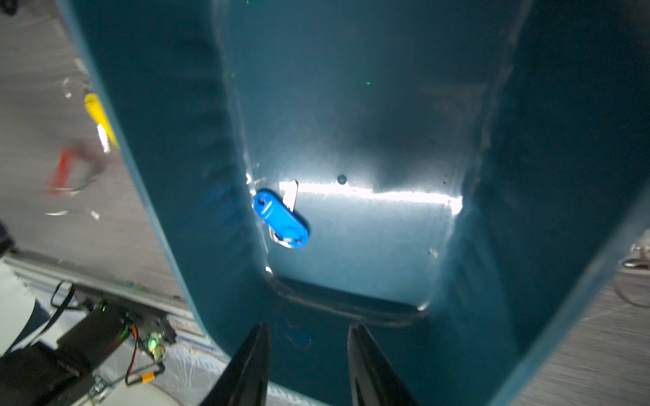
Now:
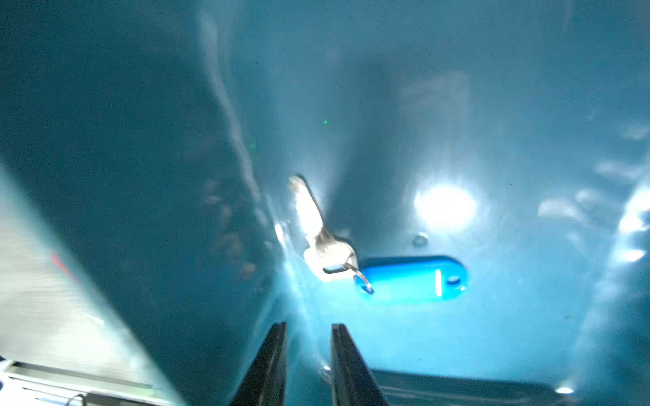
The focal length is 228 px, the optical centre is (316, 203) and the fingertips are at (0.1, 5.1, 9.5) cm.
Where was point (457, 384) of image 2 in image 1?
[358, 299]
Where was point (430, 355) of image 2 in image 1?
[343, 273]
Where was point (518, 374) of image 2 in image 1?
[396, 295]
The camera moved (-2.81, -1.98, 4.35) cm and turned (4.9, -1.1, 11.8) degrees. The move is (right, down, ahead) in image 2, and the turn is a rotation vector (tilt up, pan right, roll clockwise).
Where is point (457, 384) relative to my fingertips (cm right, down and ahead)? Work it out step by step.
Match in image 1: (358, 299)
Lens distortion: small
Corrected for the turn = (358, 299) rotated by (-4.9, 1.1, -11.8) degrees = (386, 311)
Parallax in y = 311 - 384 = -73 px
Pixels from centre = 311 - 203 = 108 px
Depth = (focal length * move down - pixels from centre * move ahead) / parallax = (228 * (-1.98) - 108 * 4.35) / (-73) = (-451.44 - 469.8) / (-73) = -921.24 / (-73) = 12.6 cm
Right of the camera: about 7.9 cm
Down from the camera: about 9.3 cm
From the fingertips = (right, down, depth) - fingertips = (7.9, 9.3, 12.6) - (0.1, 5.1, 9.5) = (7.8, 4.2, 3.1) cm
Between the fingers? no
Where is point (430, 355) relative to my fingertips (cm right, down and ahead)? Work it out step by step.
Match in image 1: (343, 273)
Lens distortion: small
Corrected for the turn = (343, 273) rotated by (-4.9, 1.1, -11.8) degrees = (365, 287)
Parallax in y = 287 - 355 = -68 px
Pixels from centre = 287 - 203 = 84 px
Depth = (focal length * move down - pixels from centre * move ahead) / parallax = (228 * (-1.98) - 84 * 4.35) / (-68) = (-451.44 - 365.4) / (-68) = -816.84 / (-68) = 12.0 cm
Right of the camera: about 6.1 cm
Down from the camera: about 7.4 cm
From the fingertips = (right, down, depth) - fingertips = (6.1, 7.4, 12.0) - (0.1, 5.1, 9.5) = (6.0, 2.3, 2.5) cm
Between the fingers? no
